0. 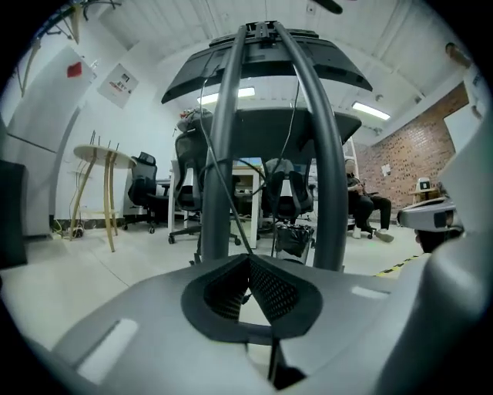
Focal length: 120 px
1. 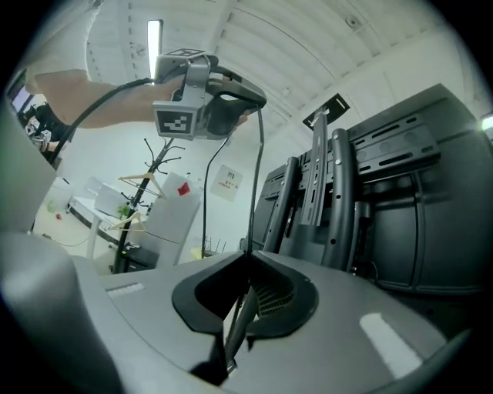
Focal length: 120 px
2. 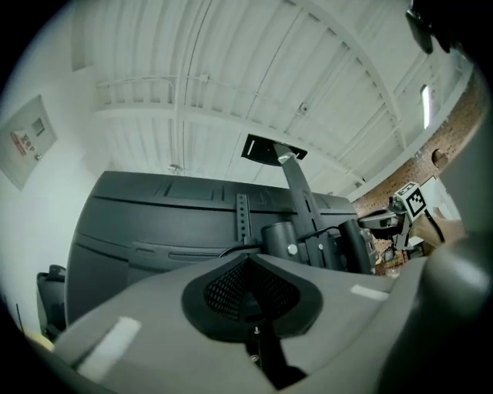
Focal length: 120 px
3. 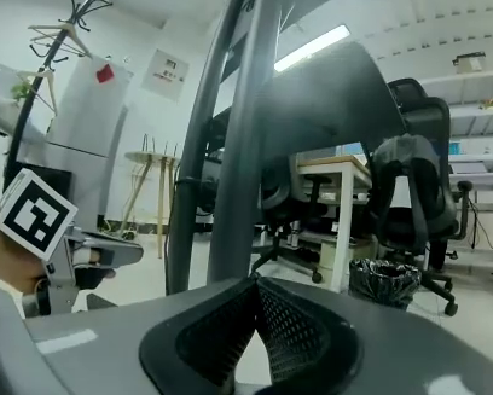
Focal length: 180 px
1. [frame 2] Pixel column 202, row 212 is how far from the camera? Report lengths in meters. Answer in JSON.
{"answer_m": 0.27}
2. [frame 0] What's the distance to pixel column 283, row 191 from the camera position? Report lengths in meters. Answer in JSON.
{"answer_m": 1.02}
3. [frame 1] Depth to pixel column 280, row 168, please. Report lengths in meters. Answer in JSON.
{"answer_m": 0.83}
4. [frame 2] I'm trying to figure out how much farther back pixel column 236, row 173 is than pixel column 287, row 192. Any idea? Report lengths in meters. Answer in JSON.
{"answer_m": 1.63}
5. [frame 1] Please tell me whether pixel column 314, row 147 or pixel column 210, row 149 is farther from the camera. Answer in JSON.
{"answer": "pixel column 210, row 149"}
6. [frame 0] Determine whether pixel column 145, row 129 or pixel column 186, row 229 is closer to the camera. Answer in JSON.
{"answer": "pixel column 186, row 229"}
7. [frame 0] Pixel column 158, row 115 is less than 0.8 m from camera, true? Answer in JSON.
{"answer": false}
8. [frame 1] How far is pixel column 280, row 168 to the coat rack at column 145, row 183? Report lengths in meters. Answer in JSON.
{"answer_m": 1.08}
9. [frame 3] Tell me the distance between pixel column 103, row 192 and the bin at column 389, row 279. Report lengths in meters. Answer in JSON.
{"answer_m": 2.15}
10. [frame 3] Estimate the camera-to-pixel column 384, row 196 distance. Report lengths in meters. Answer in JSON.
{"answer_m": 0.78}
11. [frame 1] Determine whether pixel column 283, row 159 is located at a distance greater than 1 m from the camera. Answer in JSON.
{"answer": true}
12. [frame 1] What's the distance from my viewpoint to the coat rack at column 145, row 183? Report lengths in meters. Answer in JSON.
{"answer_m": 0.76}
